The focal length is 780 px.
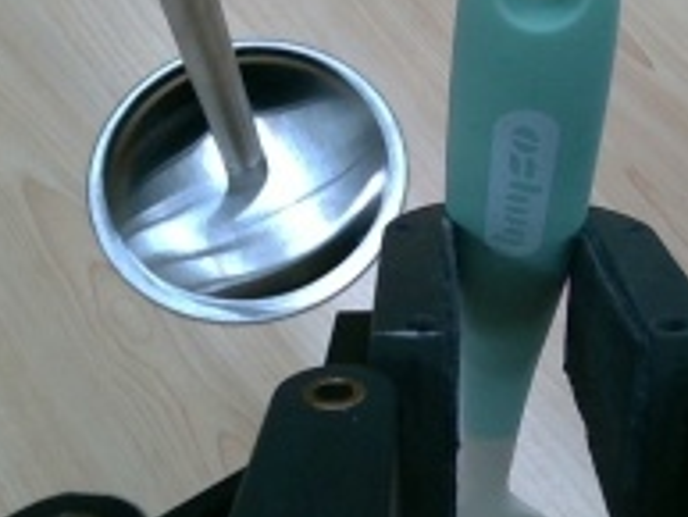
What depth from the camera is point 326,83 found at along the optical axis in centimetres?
38.3

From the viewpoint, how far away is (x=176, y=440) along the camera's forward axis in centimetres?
33.2

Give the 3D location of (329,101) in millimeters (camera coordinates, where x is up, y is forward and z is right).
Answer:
(77, 380, -6)

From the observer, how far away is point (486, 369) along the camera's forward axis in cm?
13.1

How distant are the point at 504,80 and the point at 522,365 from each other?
0.062 m

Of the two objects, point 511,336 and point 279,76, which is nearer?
point 511,336

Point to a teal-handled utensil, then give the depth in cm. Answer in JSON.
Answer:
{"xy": [529, 130], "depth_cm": 8.6}

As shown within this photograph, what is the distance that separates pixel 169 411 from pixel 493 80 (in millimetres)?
280

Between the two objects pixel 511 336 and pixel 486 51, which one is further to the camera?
pixel 511 336

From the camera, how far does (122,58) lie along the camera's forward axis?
1.314 ft

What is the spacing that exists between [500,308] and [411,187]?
0.843 ft

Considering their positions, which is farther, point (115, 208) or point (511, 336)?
point (115, 208)

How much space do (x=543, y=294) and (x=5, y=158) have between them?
33.3cm

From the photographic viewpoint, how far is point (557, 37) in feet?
0.258

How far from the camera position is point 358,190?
36.4 centimetres

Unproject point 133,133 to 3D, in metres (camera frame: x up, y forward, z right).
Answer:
(0.059, 0.378, -0.097)

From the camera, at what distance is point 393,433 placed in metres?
0.066

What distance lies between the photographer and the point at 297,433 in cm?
6.6
